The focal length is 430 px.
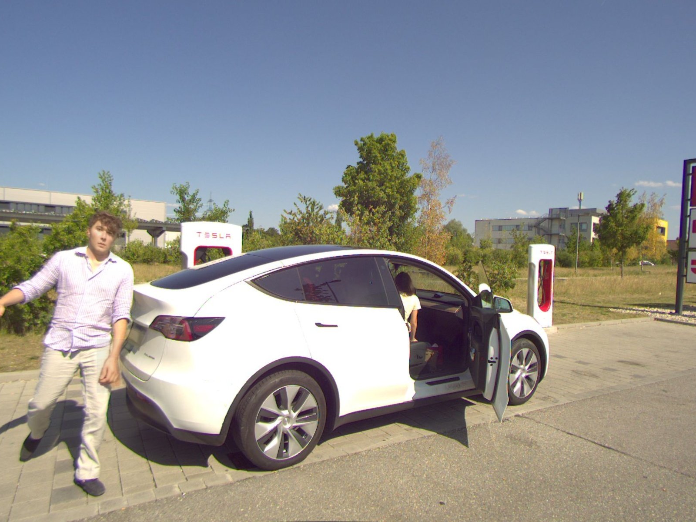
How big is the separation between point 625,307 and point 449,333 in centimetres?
1088

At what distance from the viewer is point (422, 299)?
484cm

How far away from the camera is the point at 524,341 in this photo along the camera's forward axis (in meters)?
4.75

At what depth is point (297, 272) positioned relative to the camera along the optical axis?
3.40 m

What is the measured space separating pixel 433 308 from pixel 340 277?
108cm

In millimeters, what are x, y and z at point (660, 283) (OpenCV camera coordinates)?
(15197, 1064, 21710)

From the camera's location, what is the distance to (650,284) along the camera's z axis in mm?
21504

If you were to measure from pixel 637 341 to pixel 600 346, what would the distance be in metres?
1.23

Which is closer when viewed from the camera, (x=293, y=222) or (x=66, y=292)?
(x=66, y=292)

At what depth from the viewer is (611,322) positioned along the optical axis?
10.7 metres

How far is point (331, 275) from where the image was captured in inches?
173

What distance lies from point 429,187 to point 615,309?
61.5 ft

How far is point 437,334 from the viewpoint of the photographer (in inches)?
198

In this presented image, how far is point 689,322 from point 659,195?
52.1m

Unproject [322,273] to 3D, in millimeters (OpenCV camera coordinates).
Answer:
(-270, 125, 4434)

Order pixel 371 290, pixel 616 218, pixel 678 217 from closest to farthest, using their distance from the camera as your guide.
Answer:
pixel 371 290 → pixel 678 217 → pixel 616 218

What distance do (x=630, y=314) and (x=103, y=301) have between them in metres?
12.8

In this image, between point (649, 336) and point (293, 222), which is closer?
point (649, 336)

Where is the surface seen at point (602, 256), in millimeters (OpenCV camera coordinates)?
(31585, -525, 55034)

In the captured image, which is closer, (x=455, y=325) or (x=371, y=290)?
(x=371, y=290)

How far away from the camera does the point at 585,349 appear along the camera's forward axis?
765cm

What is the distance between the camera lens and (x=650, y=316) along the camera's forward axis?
1219cm

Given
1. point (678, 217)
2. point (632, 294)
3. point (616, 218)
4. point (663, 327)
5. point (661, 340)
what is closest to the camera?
point (661, 340)
